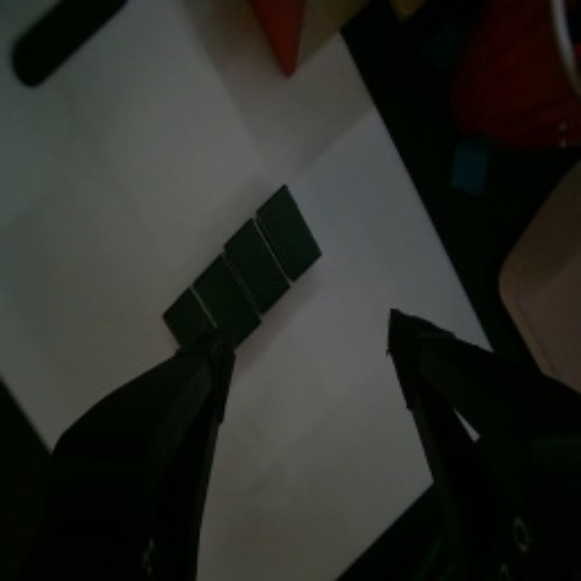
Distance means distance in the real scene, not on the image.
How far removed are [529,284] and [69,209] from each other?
1.085ft

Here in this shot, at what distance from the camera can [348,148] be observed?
0.244m

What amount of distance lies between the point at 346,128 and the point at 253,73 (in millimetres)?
68

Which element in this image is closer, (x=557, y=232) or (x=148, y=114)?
(x=148, y=114)

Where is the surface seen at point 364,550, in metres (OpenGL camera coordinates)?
(0.055, -0.150, -0.272)

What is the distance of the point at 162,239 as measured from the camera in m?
0.235

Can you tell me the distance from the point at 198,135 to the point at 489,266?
0.221 m

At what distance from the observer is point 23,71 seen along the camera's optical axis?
0.734 feet

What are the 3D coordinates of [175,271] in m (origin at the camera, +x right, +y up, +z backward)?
(-0.078, 0.010, -0.238)

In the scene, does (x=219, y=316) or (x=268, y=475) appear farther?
(x=268, y=475)

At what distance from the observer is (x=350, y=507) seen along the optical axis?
26.7 centimetres

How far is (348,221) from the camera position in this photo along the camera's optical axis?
0.815 ft

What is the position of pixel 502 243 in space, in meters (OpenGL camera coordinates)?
(0.157, 0.027, -0.264)

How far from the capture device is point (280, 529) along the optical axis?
26.3cm

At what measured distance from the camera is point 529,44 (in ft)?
0.554

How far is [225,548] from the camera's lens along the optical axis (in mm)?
259

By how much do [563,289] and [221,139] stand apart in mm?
268

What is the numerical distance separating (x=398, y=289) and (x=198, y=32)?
0.187 m

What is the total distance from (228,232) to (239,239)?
1.03 inches

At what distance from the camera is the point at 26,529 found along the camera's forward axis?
0.253m

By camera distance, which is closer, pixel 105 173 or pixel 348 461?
pixel 105 173
